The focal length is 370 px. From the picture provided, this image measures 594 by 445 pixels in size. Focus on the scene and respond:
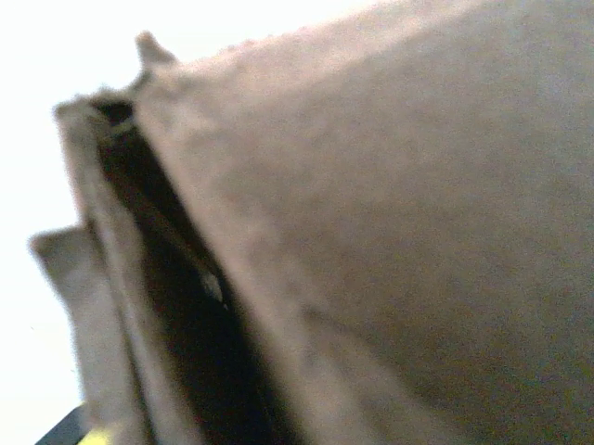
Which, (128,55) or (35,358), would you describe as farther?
(128,55)

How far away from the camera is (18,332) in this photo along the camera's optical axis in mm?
162

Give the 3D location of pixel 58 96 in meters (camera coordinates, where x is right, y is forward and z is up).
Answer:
(-0.128, 0.199, 0.070)

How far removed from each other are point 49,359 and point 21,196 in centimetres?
8.2

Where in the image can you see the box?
[418,232]

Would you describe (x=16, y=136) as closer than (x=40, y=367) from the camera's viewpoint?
No

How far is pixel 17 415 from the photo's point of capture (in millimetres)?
152

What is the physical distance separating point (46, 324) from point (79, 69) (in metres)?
0.140

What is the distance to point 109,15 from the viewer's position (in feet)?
0.714

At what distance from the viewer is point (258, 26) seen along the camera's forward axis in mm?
222

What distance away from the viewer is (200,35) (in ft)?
0.713

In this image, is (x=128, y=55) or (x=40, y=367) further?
(x=128, y=55)

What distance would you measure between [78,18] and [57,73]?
0.133 feet

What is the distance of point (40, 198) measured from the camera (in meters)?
0.181

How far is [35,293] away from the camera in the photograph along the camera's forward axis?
0.167 meters

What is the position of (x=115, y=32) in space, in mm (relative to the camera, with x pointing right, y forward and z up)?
(-105, 214, 114)

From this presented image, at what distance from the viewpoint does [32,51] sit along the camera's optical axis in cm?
20.7

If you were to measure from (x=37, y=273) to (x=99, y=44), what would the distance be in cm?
13.5
